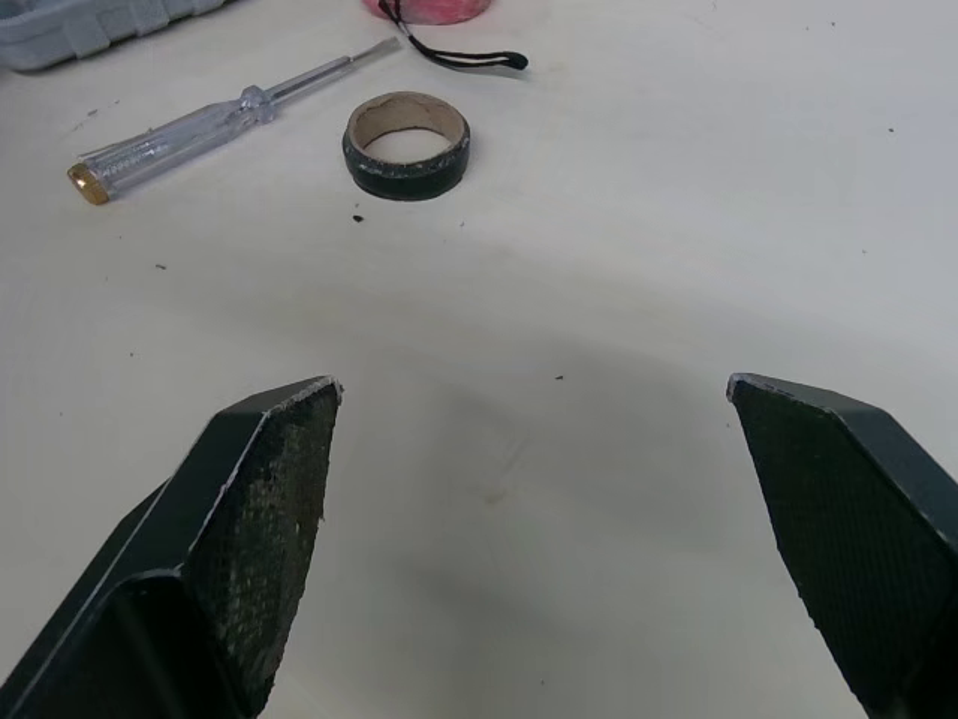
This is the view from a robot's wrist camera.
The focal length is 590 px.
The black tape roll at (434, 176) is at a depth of 19.5 cm.
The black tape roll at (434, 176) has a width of 4.2 cm.
